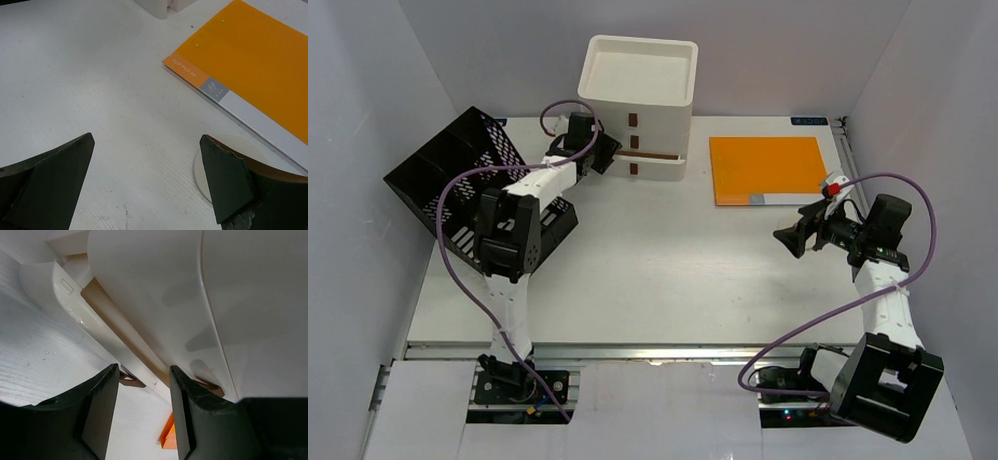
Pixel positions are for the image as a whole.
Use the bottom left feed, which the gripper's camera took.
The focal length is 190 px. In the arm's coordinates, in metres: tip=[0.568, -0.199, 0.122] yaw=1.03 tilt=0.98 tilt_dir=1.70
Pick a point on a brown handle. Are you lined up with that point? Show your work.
Brown handle: pixel (132, 381)
Where the gripper would land if it went straight down: (131, 363)
Offset right in the image ≈ 0.020 m
Offset up in the image ≈ -0.036 m
Image right, in the arm's axes = (cos(yaw), sin(yaw)) = (cos(1.03), sin(1.03)) = (0.515, 0.857)
Image up, in the arm's axes = (-sin(yaw), cos(yaw)) = (-0.857, 0.515)
Move = offset right × image right + offset up × image up = 0.020 × (0.515, 0.857) + (-0.036) × (-0.857, 0.515) = (0.041, -0.001) m
New position = tip + move = (0.568, -0.199) + (0.041, -0.001) = (0.609, -0.200) m
Length of the move = √(0.041² + (-0.001)²) = 0.041 m
Lined up (within 0.02 m)? 0.041 ≥ 0.02, so no
